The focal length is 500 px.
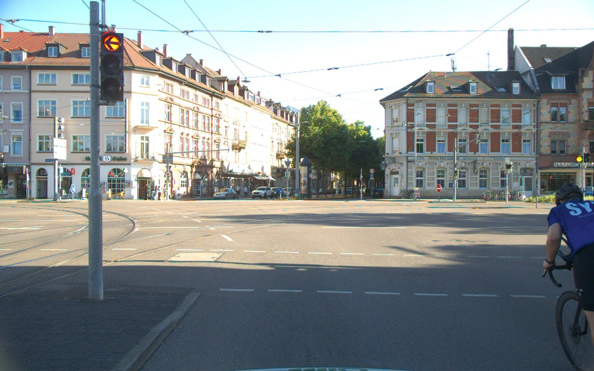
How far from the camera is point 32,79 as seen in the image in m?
56.9

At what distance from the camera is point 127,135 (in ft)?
185

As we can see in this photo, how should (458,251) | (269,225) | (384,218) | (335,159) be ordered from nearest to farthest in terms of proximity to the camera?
1. (458,251)
2. (269,225)
3. (384,218)
4. (335,159)

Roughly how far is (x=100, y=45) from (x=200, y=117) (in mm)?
65098

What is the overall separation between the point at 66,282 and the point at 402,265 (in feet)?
18.8

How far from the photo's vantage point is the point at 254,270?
8.43 meters

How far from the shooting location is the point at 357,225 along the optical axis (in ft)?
56.9

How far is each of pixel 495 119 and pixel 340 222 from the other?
45636 mm

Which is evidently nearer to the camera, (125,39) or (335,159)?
(125,39)

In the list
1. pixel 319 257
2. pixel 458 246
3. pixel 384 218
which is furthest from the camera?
pixel 384 218

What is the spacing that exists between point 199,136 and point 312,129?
15.7 metres

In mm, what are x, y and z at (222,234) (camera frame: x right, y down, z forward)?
(-2219, 1381, 14024)

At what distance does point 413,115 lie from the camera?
57938 mm

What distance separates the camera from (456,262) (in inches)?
389

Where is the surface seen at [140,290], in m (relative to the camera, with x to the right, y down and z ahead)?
(-2.16, 1.38, 6.68)

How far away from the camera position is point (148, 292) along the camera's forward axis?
21.9 feet

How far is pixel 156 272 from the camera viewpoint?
7911 millimetres

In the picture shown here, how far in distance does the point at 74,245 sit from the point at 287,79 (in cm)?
1095

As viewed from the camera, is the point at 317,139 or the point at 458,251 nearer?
the point at 458,251

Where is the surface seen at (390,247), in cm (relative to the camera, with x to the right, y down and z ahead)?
(211, 147, 1192)

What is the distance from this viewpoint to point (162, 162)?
59.6m

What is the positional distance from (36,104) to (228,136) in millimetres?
28696

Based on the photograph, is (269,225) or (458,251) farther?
(269,225)
